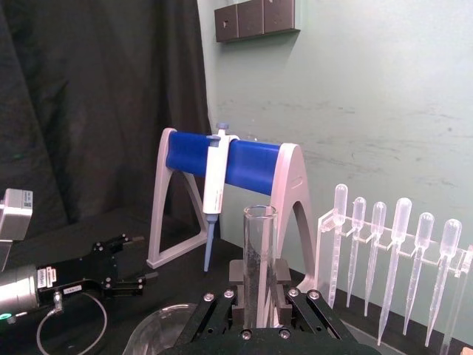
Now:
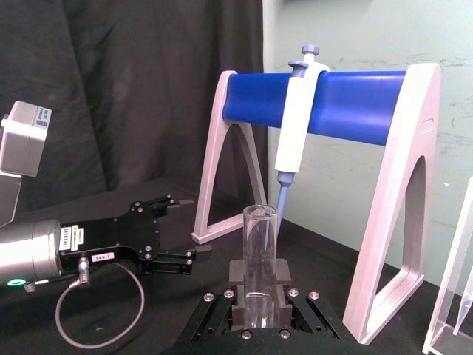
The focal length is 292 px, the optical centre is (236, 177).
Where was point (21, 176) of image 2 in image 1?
[12, 240]
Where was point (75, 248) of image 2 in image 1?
[50, 285]
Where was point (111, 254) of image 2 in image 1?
[79, 286]
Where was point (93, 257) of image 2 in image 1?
[64, 290]
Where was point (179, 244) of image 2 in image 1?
[136, 270]
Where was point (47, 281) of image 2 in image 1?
[26, 313]
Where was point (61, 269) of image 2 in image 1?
[39, 302]
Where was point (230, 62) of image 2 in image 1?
[177, 102]
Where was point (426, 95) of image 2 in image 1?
[290, 165]
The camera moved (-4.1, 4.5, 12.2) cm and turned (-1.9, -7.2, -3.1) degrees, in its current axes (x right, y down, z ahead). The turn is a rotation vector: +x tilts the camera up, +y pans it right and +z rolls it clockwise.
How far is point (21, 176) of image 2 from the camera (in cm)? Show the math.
Match in image 1: (12, 240)
Lens distortion: small
With the camera's turn undone = (12, 240) rotated by (1.9, 7.2, 3.1) degrees = (64, 215)
Shift in x = 64 - 21 = 43 px
Pixels from centre = 64 - 236 = -172 px
Depth = (focal length × move right - pixels from centre × move ahead) / shift = (292 × (-4.1) - (-172) × 12.2) / 43 = (-1197.2 - (-2098.4)) / 43 = 901.2 / 43 = 21.0 cm
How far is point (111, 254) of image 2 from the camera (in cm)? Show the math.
Match in image 1: (79, 286)
Lens distortion: small
With the camera's turn undone = (79, 286) rotated by (1.9, 7.2, 3.1) degrees = (120, 262)
Shift in x = 120 - 111 = 9 px, too small to triangulate
Depth ≈ 29.4 cm
